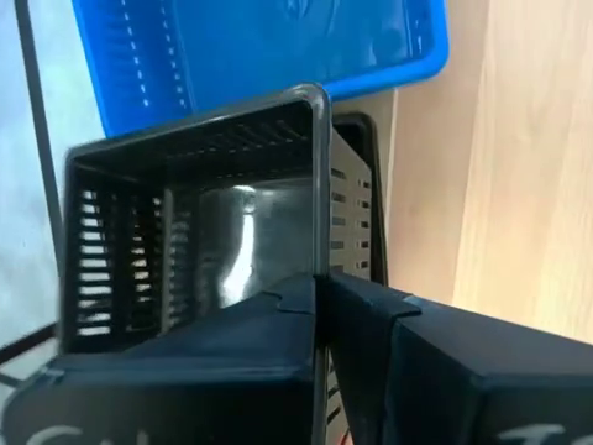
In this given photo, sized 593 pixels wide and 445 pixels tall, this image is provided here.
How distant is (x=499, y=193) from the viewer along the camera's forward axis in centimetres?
25.7

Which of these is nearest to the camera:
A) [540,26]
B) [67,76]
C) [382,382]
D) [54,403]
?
[54,403]

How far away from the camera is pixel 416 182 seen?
0.898ft

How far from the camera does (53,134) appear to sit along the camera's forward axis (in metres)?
1.459

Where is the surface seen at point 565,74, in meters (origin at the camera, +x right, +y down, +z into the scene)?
(0.154, -0.085, 0.233)

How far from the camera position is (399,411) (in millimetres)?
56

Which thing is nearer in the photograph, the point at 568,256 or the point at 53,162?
the point at 568,256

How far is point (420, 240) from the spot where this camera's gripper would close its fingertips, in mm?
188

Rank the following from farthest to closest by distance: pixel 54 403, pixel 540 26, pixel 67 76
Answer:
1. pixel 67 76
2. pixel 540 26
3. pixel 54 403

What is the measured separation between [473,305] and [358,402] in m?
0.229

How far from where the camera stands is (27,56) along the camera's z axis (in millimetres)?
1444

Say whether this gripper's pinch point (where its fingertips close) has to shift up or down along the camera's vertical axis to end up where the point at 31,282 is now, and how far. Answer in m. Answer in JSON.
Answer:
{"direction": "down", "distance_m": 0.235}

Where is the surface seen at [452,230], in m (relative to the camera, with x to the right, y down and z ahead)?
(0.105, 0.006, 0.271)

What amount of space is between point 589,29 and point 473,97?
0.065m

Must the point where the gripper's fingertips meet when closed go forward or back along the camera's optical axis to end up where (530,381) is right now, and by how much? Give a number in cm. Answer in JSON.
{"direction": "back", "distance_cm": 7.4}

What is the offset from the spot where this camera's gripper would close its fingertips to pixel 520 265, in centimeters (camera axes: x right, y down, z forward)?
(13.7, 0.7, 14.9)

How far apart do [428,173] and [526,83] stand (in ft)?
0.250

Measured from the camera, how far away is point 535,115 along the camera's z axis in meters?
0.242

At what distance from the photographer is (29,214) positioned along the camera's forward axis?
5.202 ft

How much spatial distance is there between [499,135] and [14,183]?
6.096 feet

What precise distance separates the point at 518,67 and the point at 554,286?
0.447 feet

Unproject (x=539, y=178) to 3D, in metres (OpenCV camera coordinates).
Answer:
(0.148, -0.027, 0.247)

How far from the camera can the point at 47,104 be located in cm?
144.4

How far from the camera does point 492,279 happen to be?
267mm

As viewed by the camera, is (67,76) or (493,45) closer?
(493,45)

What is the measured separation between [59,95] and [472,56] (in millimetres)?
1547

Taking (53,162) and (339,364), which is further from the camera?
(53,162)
